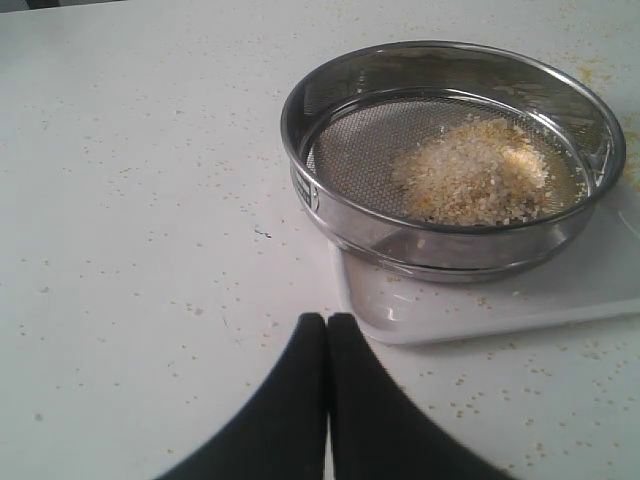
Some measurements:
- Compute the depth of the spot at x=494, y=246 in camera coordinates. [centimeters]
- Close to 25.1 cm.
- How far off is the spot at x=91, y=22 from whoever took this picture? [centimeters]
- Looks like 59.7 cm.
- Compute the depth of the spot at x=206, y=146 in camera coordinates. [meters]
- Looks like 0.401 m.
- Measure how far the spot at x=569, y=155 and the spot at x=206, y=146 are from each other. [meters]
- The distance is about 0.270 m.
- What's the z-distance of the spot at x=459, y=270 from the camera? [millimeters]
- 267 mm.
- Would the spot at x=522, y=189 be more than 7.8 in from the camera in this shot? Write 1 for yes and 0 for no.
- 1
